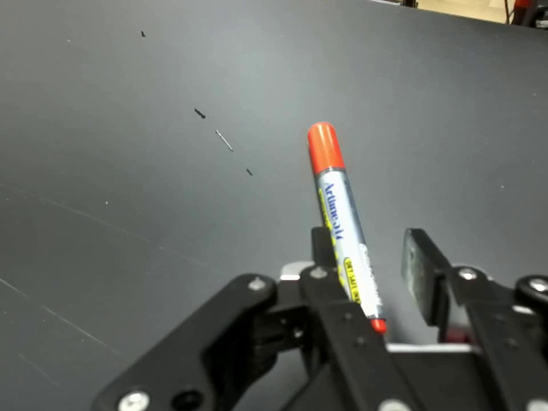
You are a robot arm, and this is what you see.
**distance from camera to point 450,59? Answer in inches. A rough figure will do. Leave out the unit.**
11

**Who is nearer to the camera, point 508,130 or point 537,253?**
point 537,253

**Estimate the camera's range to point 33,377. Answer in inches. A rough figure will do. Leave out the unit.**
9

**Need to know the nearer one: point 492,319 or point 367,394.**
point 367,394

**Estimate the true distance between point 492,319 and point 199,301. Answer in inches. A rough figure will do. Leave out the unit.**
7

**Find the distance between point 199,301 and the camera. Answer in inches. A rough figure will do. Leave out the unit.**
9

**How much is the distance from point 367,394 to point 33,377? Answer in inches. A rough figure will do. Leave out the unit.**
9

